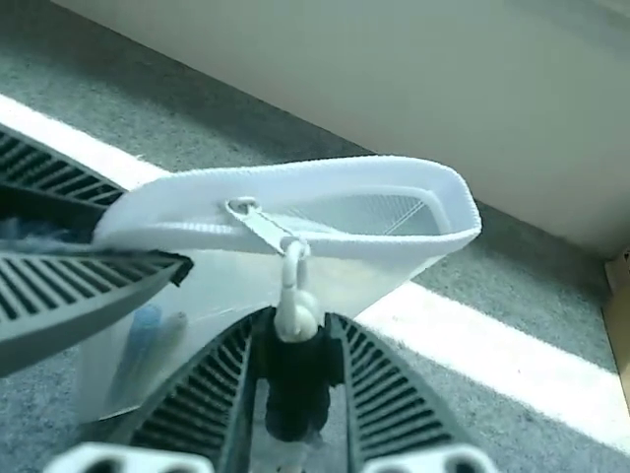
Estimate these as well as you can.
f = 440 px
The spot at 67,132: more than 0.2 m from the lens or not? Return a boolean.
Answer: true
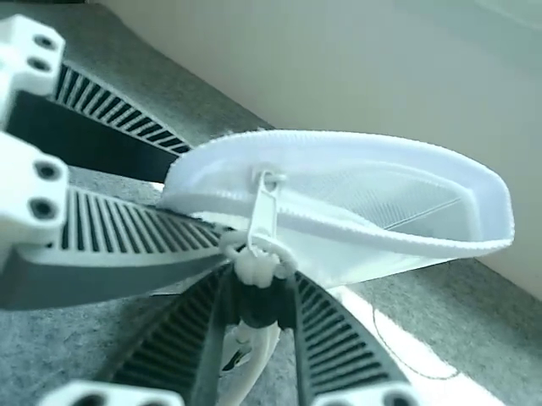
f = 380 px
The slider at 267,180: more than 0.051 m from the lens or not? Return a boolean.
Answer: true
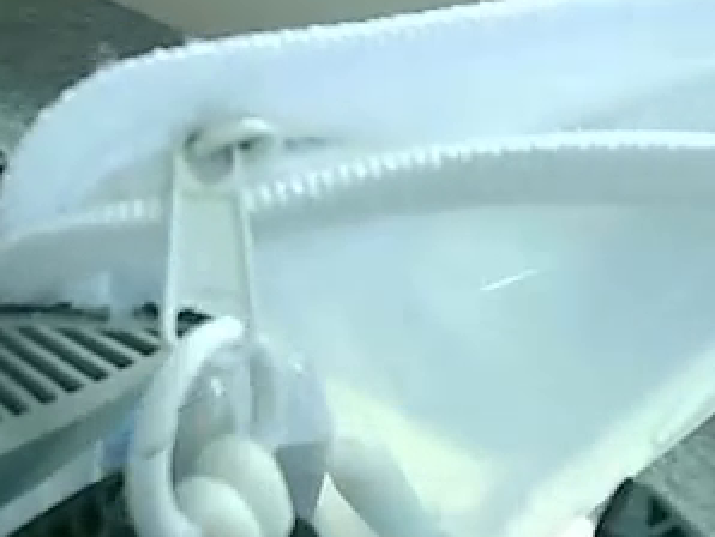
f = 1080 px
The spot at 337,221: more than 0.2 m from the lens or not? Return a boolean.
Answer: false
